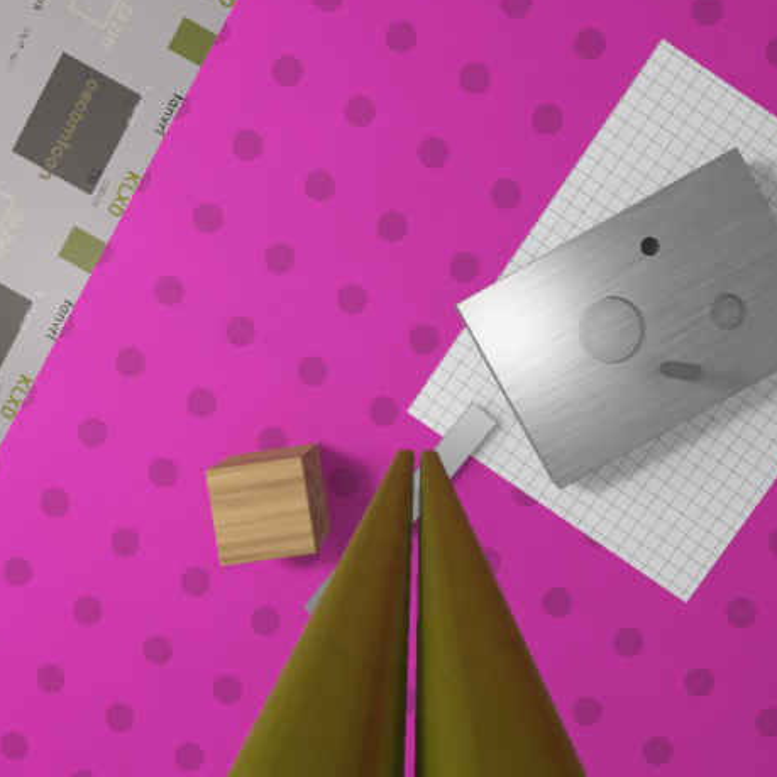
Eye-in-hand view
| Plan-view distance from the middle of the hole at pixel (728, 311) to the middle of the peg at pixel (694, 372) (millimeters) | 45 |
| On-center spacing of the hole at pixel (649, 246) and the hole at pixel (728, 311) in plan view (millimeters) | 55 |
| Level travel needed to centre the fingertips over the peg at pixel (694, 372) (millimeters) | 131 |
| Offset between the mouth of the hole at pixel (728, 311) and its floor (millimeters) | 9 |
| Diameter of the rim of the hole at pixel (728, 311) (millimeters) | 20 |
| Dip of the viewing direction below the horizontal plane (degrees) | 84 |
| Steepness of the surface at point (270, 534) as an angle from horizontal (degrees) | 0 |
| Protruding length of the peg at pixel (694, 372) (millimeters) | 41 |
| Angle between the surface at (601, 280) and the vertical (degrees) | 90 |
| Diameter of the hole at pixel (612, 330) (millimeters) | 37 |
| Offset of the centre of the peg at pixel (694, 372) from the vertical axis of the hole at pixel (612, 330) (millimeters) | 37 |
